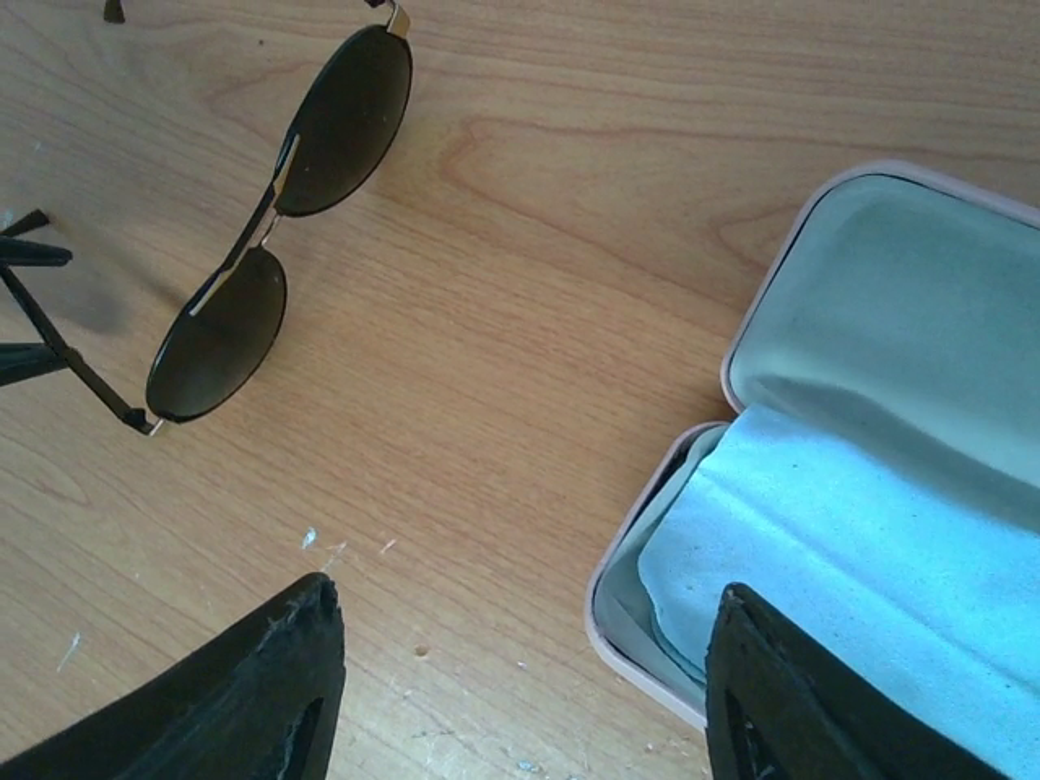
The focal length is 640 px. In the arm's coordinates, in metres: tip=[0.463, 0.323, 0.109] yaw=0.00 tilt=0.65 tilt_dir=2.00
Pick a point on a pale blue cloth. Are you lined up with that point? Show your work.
Pale blue cloth: at (912, 584)
Going straight down, the gripper lands at: (610, 544)
Offset right in the image ≈ 0.069 m
Offset up in the image ≈ -0.009 m
Image right, in the arm's axes = (cos(yaw), sin(yaw)) = (cos(0.00), sin(0.00)) = (1.000, 0.000)
Image up, in the arm's axes = (-sin(yaw), cos(yaw)) = (0.000, 1.000)
Move = offset right * image right + offset up * image up = 0.069 * (1.000, 0.000) + (-0.009) * (0.000, 1.000) = (0.069, -0.009) m
Target = tip + move = (0.463, 0.323) + (0.069, -0.009) = (0.532, 0.314) m
Distance to move = sqrt(0.069^2 + (-0.009)^2) = 0.070 m
Lined up (within 0.02 m)? 0.070 >= 0.02, so no
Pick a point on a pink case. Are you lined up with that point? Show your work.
Pink case: at (691, 710)
Going straight down, the gripper lands at: (610, 544)
Offset right in the image ≈ 0.019 m
Offset up in the image ≈ -0.035 m
Image right, in the arm's axes = (cos(yaw), sin(yaw)) = (cos(0.00), sin(0.00)) = (1.000, 0.000)
Image up, in the arm's axes = (-sin(yaw), cos(yaw)) = (0.000, 1.000)
Move = offset right * image right + offset up * image up = 0.019 * (1.000, 0.000) + (-0.035) * (0.000, 1.000) = (0.019, -0.035) m
Target = tip + move = (0.463, 0.323) + (0.019, -0.035) = (0.482, 0.288) m
Distance to move = sqrt(0.019^2 + (-0.035)^2) = 0.040 m
Lined up (within 0.02 m)? 0.040 >= 0.02, so no
